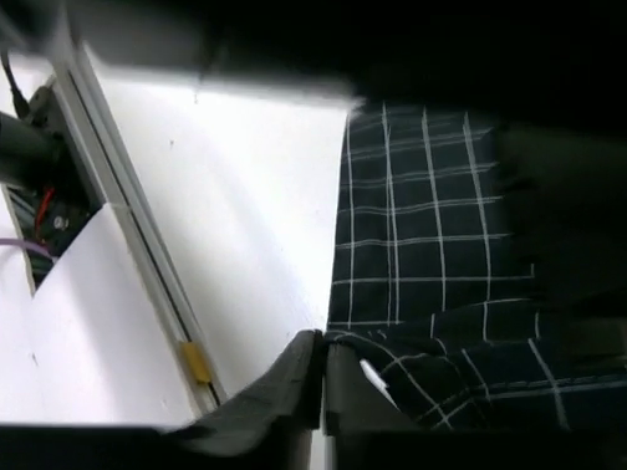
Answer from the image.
- Find the depth of the pillowcase located at (431, 258).
- 0.269 meters
- The pillowcase located at (431, 258): left or right of the hand?
- right
